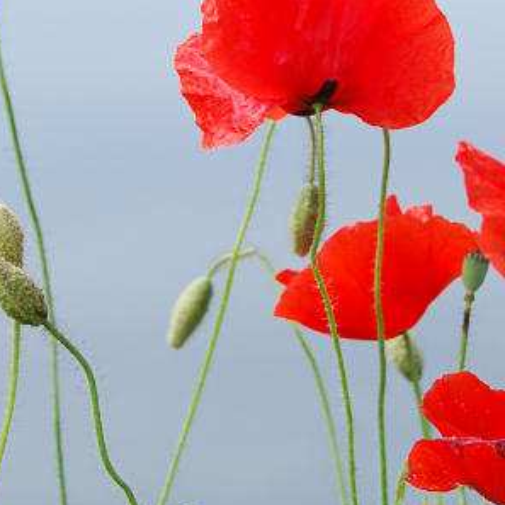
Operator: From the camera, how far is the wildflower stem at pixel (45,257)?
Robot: Around 67.6 cm.
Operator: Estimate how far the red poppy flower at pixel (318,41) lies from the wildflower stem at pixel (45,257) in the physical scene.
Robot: Around 16.0 cm.
